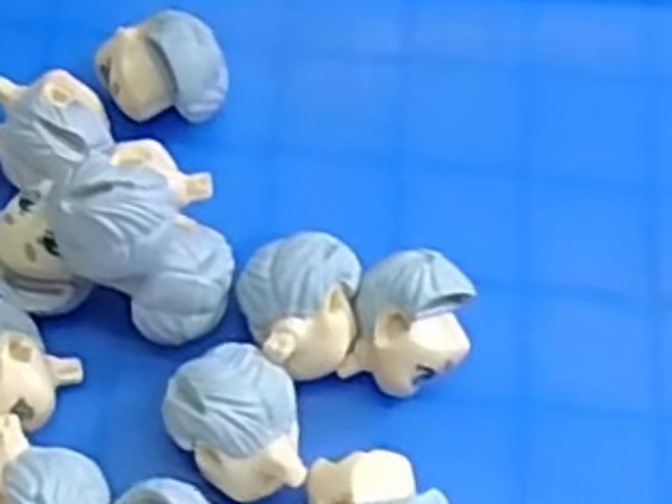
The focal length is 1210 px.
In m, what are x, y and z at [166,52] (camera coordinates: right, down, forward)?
(-0.035, -0.042, 0.249)

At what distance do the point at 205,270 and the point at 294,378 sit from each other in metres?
0.027

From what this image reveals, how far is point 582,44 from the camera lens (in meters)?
0.285

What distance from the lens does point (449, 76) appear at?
28.0 centimetres

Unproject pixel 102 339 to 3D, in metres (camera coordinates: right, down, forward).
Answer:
(-0.048, 0.018, 0.245)

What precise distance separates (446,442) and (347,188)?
0.060 m

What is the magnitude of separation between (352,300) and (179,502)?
2.04 inches

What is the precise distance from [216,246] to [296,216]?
0.095ft

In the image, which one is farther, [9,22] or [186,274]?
[9,22]

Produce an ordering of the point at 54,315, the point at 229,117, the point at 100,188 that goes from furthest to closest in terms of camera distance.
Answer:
the point at 229,117 → the point at 54,315 → the point at 100,188

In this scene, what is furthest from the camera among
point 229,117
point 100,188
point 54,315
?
point 229,117

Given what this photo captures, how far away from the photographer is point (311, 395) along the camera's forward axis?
23.8 cm

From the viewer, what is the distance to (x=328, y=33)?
0.284 m

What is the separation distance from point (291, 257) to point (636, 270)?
0.257 ft

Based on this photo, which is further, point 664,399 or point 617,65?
point 617,65

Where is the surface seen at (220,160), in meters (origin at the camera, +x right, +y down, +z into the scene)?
(-0.025, -0.020, 0.264)

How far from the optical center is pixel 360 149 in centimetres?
27.1

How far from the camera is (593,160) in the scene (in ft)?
0.895

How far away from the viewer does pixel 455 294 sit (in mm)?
234

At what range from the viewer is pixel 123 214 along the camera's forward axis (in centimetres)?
21.3

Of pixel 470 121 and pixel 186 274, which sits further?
pixel 470 121

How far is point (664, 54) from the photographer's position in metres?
0.285

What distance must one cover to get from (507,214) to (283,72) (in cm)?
6.1
